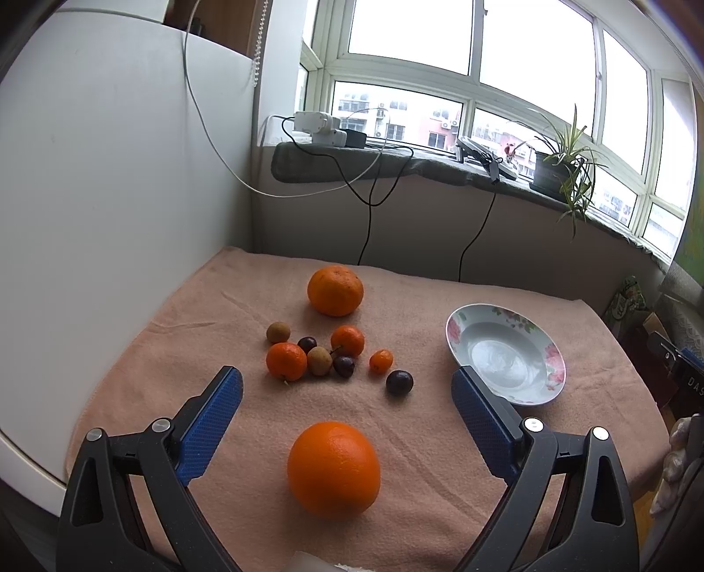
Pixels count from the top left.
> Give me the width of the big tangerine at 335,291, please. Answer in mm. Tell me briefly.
Measured across, the big tangerine at 335,291 comes to 69 millimeters.
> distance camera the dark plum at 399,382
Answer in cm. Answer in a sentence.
The estimated depth of the dark plum at 399,382 from the camera is 25.0 centimeters.
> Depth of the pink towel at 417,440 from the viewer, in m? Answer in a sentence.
From the viewpoint of this photo, the pink towel at 417,440 is 0.210 meters away.
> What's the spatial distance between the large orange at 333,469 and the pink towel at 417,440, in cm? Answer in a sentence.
The distance separating the large orange at 333,469 and the pink towel at 417,440 is roughly 10.5 centimeters.
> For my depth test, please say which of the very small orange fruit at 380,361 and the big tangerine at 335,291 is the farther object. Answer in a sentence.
In this photo, of the very small orange fruit at 380,361 and the big tangerine at 335,291, the more distant one is the big tangerine.
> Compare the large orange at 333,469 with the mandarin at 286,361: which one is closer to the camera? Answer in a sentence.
Of the large orange at 333,469 and the mandarin at 286,361, nearest the camera position is the large orange.
